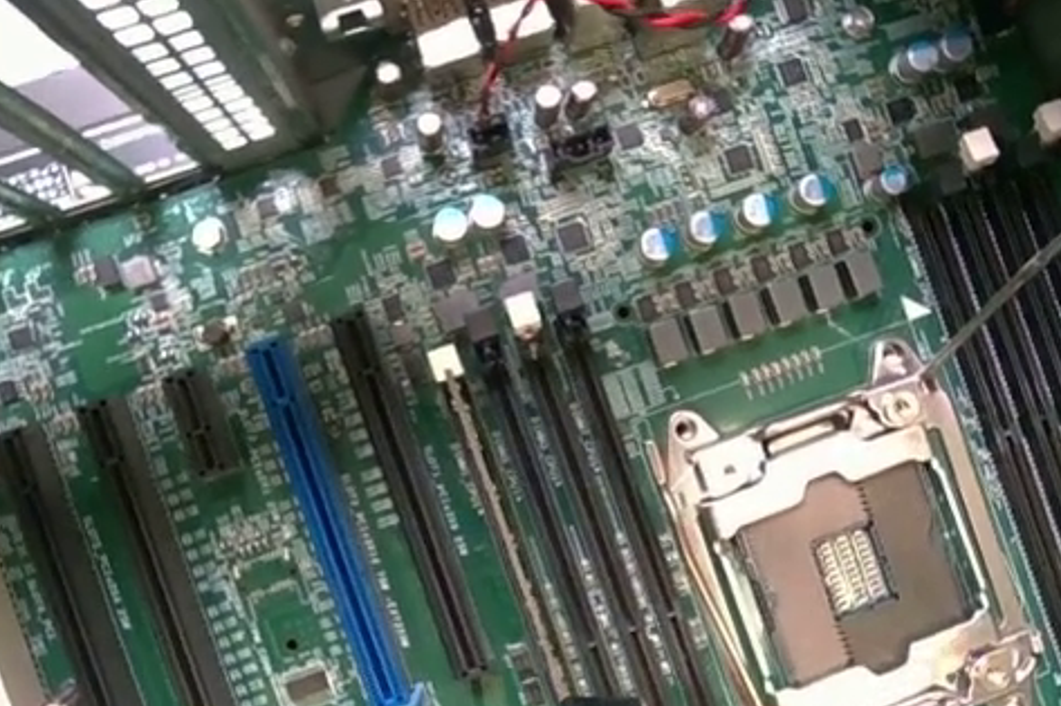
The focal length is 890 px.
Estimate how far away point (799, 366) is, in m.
0.220
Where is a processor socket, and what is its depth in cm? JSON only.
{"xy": [851, 577], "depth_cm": 22.0}
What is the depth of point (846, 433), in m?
0.216
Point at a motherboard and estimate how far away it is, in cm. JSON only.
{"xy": [418, 431], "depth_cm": 21.4}
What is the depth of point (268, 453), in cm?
21.2
